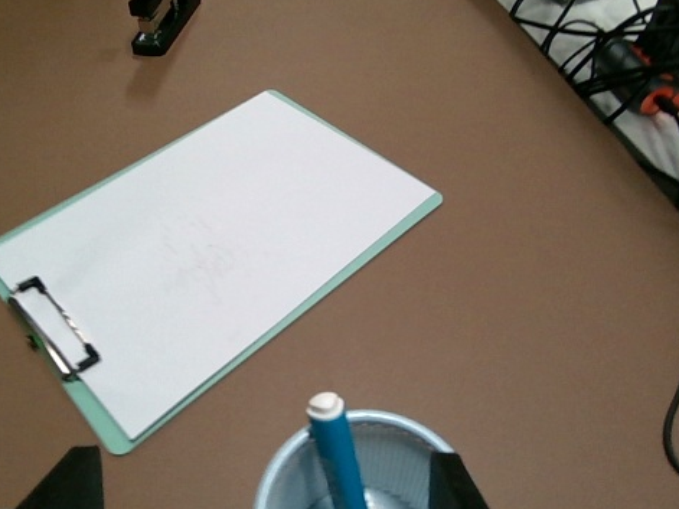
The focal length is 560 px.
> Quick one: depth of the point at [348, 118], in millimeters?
Around 530 millimeters
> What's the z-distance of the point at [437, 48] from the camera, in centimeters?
Around 61.1 centimeters
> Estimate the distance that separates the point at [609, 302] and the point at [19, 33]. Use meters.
Around 0.683 meters
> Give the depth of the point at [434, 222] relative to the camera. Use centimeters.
Around 44.5 centimeters
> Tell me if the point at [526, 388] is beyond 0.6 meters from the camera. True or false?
False
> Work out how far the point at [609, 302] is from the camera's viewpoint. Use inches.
Around 15.7 inches
